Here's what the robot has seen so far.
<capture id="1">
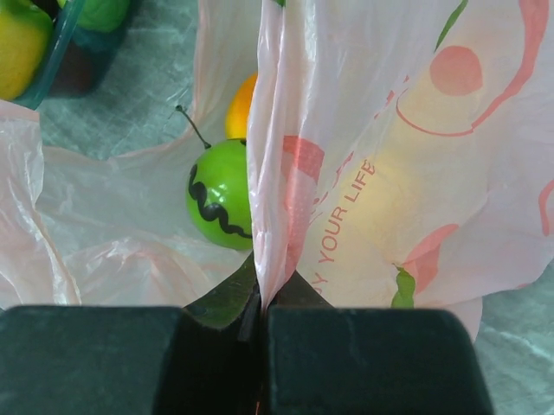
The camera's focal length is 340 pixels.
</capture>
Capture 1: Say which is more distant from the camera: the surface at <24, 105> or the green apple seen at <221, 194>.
The surface at <24, 105>
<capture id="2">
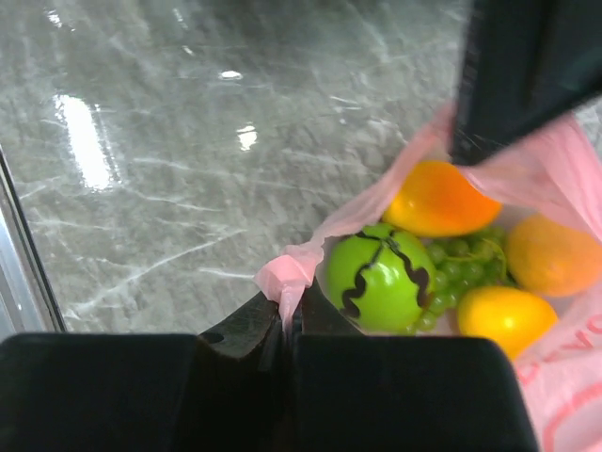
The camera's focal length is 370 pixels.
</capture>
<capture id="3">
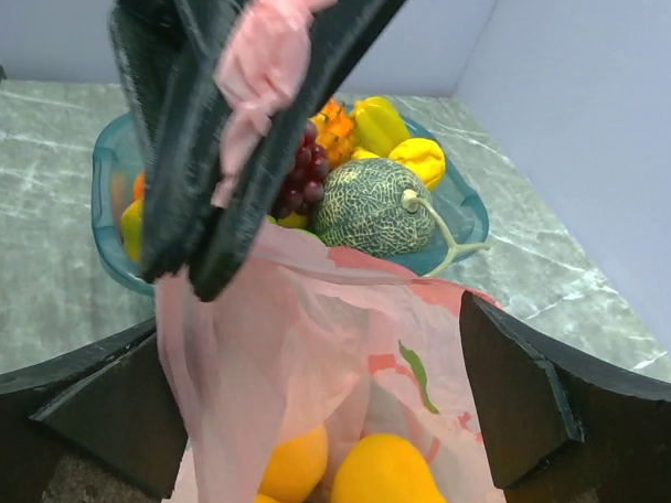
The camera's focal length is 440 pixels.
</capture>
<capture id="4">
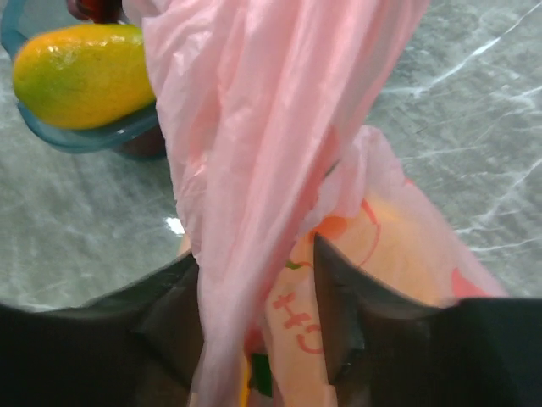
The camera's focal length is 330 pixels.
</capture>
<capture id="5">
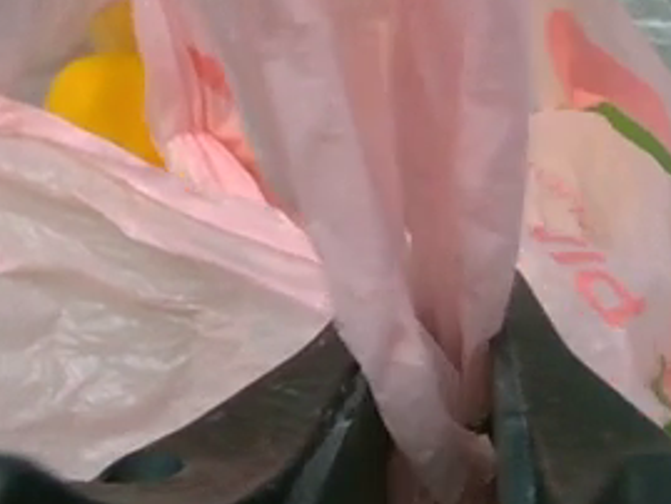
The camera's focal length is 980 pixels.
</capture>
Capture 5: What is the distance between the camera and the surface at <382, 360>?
110 mm
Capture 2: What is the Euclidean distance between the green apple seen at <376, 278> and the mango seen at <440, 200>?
93 mm
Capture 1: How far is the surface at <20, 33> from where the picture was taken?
281 mm
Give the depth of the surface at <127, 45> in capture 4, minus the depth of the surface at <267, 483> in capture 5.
137 mm
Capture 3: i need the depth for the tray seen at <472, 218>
446 mm
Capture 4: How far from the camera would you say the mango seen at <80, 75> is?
206 mm
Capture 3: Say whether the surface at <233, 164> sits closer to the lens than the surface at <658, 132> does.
Yes
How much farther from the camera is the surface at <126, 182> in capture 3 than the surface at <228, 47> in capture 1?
94 mm
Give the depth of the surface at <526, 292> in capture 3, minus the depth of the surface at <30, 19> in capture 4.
180 mm
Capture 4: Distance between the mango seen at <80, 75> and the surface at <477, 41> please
340 mm
